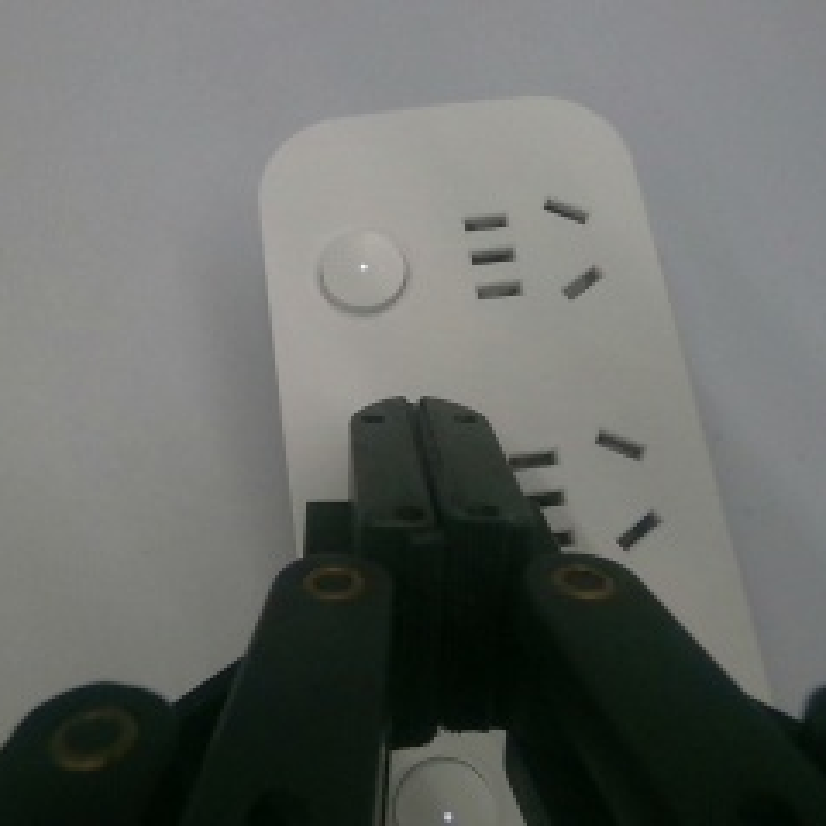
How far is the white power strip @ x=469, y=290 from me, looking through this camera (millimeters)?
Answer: Approx. 125 mm.
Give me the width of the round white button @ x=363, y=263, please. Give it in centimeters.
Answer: Approx. 1.4 cm.
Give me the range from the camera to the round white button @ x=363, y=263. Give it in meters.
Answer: Approx. 0.126 m.
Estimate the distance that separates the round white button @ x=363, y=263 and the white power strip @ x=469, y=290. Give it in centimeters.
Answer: Approx. 1.8 cm.
